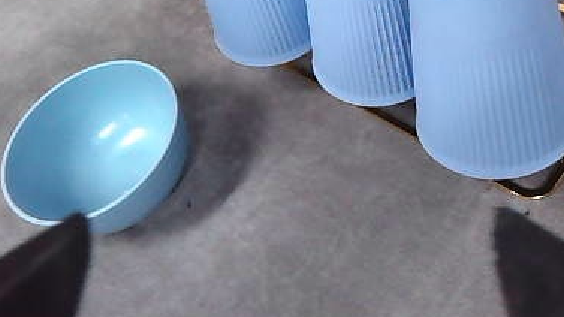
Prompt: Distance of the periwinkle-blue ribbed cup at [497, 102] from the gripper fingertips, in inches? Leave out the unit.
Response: 7.8

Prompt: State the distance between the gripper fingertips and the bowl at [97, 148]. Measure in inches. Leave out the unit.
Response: 14.8

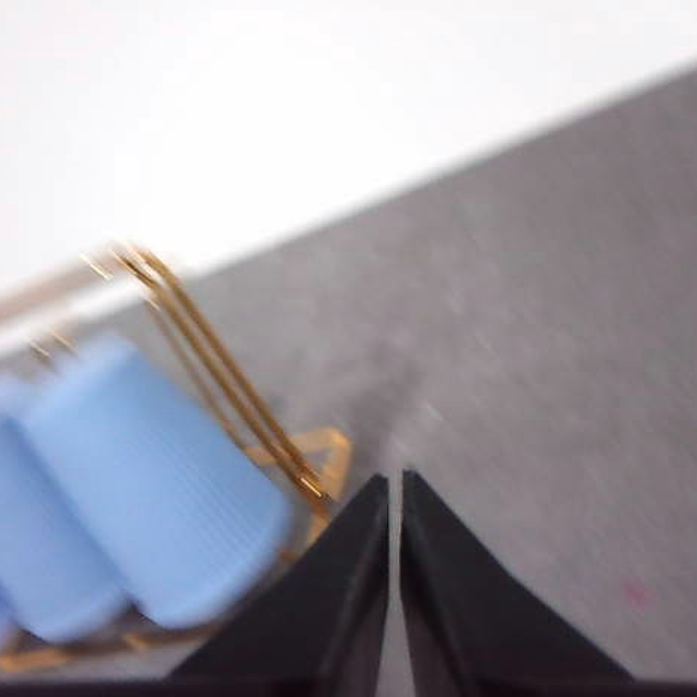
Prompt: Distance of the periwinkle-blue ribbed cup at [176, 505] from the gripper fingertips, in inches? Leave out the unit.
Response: 7.7

